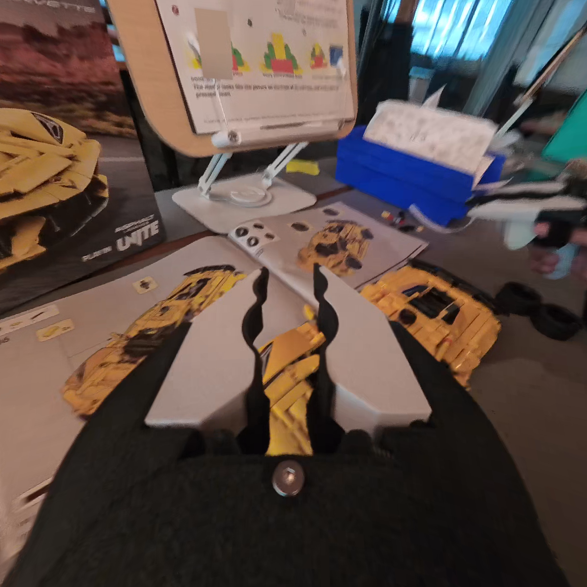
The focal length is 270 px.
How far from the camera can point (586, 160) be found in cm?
90.9

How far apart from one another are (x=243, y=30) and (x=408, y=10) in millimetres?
4464

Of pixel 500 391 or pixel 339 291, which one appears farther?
pixel 500 391

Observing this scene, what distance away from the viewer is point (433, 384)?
2.83 inches

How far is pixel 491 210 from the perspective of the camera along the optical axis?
310 millimetres

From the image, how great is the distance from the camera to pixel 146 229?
334 mm

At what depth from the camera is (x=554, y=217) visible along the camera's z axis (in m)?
0.280

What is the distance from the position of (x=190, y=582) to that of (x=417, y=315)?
0.725 feet

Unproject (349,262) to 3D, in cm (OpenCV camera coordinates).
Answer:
(7.8, -4.3, 36.7)

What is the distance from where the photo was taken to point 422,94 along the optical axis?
442.3cm

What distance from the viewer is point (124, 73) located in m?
1.231

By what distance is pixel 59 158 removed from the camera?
9.37 inches

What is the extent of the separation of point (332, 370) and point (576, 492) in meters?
0.269

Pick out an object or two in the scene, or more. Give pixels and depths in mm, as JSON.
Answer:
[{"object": "yellow plastic brick panel", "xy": [291, 370], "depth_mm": 200}]

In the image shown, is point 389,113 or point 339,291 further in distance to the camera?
point 389,113

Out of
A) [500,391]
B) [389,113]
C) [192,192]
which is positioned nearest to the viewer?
[500,391]

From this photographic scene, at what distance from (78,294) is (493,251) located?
59.5 cm

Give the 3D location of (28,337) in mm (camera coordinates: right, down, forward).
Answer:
(-234, 39, 236)
